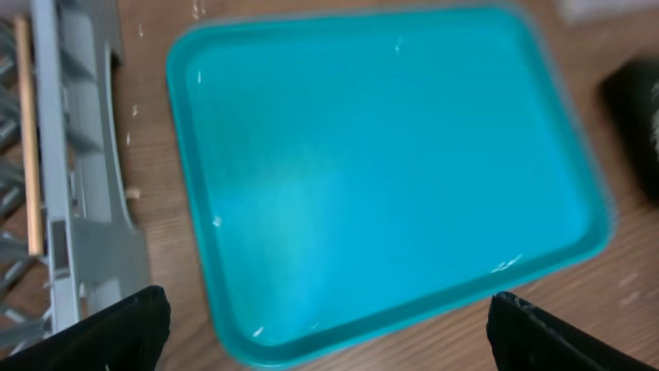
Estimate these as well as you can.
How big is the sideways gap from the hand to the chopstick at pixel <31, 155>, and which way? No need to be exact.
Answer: Best guess: 0.21 m left.
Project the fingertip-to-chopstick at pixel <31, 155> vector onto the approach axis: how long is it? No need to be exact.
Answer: The chopstick at pixel <31, 155> is 0.14 m ahead.
